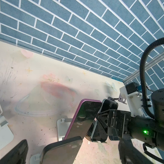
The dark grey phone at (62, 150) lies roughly 70mm from the fingertips.
